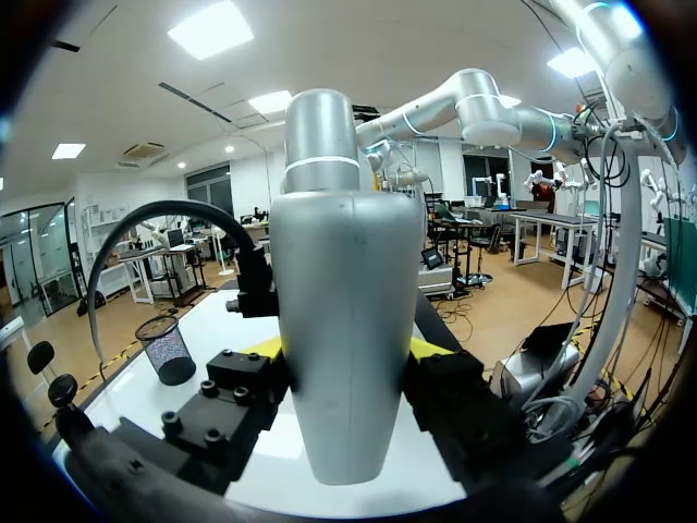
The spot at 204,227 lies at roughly 525.9 centimetres from the camera.
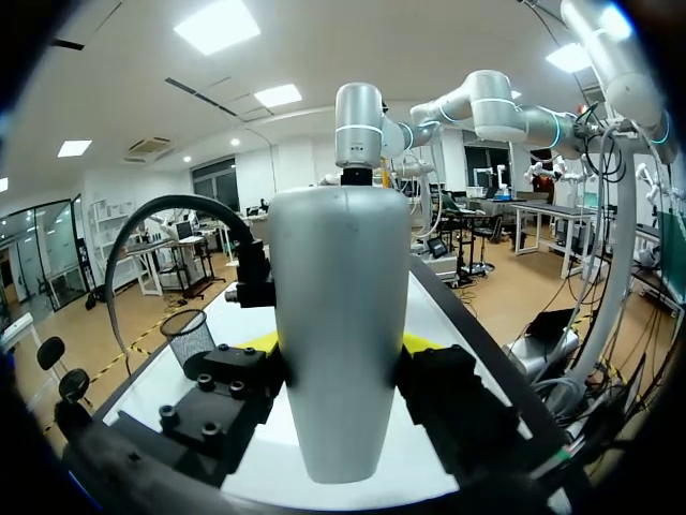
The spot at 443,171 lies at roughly 488.3 centimetres from the camera.
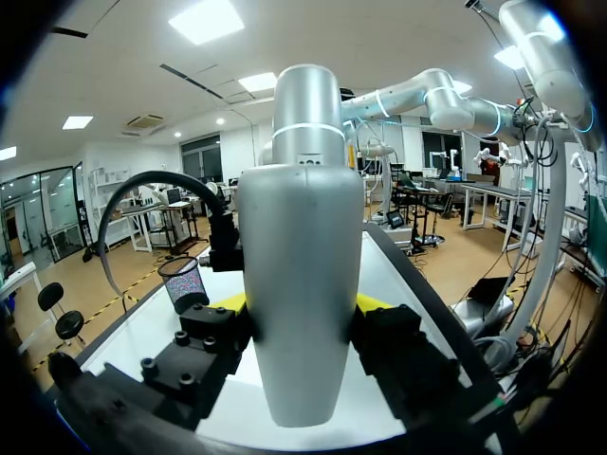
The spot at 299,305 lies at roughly 7.7 centimetres from the camera.
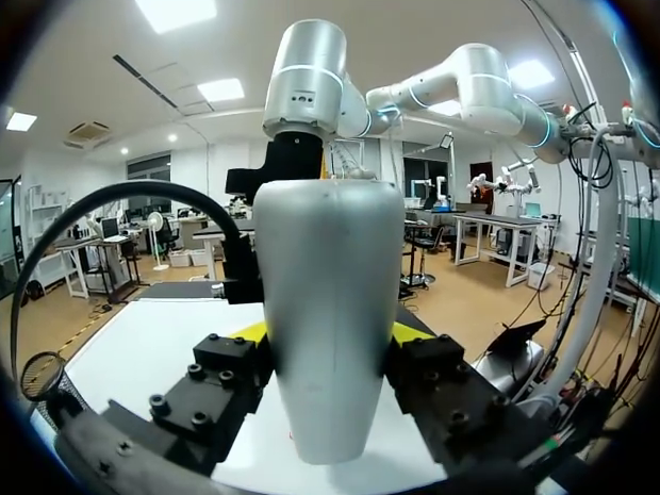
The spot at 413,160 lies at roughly 525.9 centimetres from the camera.
